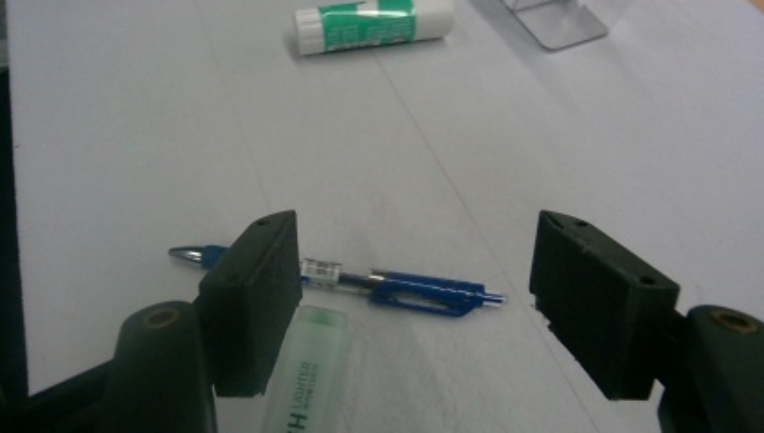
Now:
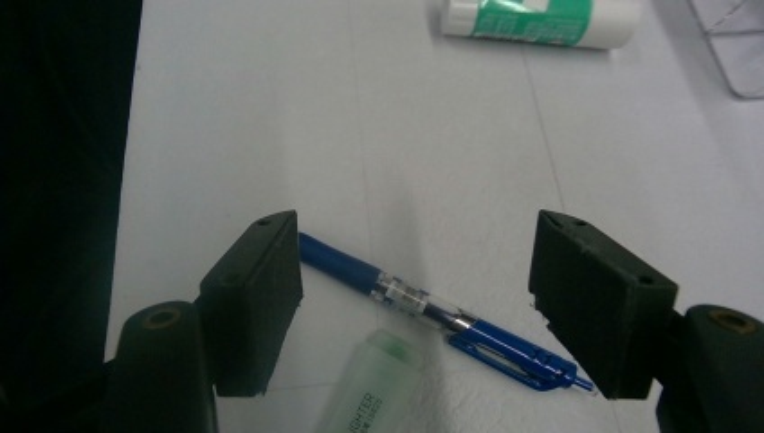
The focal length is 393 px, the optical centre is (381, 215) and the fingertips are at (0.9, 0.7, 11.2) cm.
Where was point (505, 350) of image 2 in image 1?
[420, 290]
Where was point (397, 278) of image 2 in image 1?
[308, 259]
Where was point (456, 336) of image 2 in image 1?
[373, 292]
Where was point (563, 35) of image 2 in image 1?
[399, 32]
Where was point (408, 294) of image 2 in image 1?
[321, 268]
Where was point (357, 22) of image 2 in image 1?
[225, 63]
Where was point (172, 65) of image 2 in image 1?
[52, 136]
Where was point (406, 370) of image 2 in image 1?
[336, 333]
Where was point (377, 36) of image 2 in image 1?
[245, 70]
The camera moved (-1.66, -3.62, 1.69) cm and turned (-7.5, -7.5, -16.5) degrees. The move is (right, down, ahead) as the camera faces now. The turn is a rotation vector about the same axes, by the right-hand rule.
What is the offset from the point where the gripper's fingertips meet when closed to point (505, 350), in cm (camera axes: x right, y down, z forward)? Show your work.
Match in image 1: (420, 290)
Lens distortion: small
Corrected for the turn = (420, 290) rotated by (7.5, 7.5, 16.5) degrees = (455, 255)
Parallax in y = 255 - 350 = -95 px
Pixels from centre = 255 - 215 = 40 px
Depth = (focal length · move down - pixels from centre · move ahead) / parallax = (393 · (-3.62) - 40 · 1.69) / (-95) = (-1422.66 - 67.6) / (-95) = -1490.26 / (-95) = 15.7 cm
Right of the camera = (x - centre x) · depth / focal length = (505 - 381) · 15.7 / 393 = 5.0 cm
Down from the camera = (y - centre y) · depth / focal length = (350 - 215) · 15.7 / 393 = 5.4 cm
From the fingertips = (right, down, depth) - fingertips = (5.0, 5.4, 15.7) - (0.9, 0.7, 11.2) = (4.1, 4.7, 4.5) cm
Would closing now pinch that exact spot? no
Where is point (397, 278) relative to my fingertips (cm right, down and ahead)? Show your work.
Match in image 1: (308, 259)
Lens distortion: small
Corrected for the turn = (308, 259) rotated by (7.5, 7.5, 16.5) degrees = (358, 193)
Parallax in y = 193 - 278 = -85 px
Pixels from centre = 193 - 215 = -22 px
Depth = (focal length · move down - pixels from centre · move ahead) / parallax = (393 · (-3.62) - (-22) · 1.69) / (-85) = (-1422.66 - (-37.18)) / (-85) = -1385.48 / (-85) = 16.3 cm
Right of the camera = (x - centre x) · depth / focal length = (397 - 381) · 16.3 / 393 = 0.7 cm
Down from the camera = (y - centre y) · depth / focal length = (278 - 215) · 16.3 / 393 = 2.6 cm
From the fingertips = (right, down, depth) - fingertips = (0.7, 2.6, 16.3) - (0.9, 0.7, 11.2) = (-0.2, 1.9, 5.1) cm
Would closing now pinch that exact spot? no
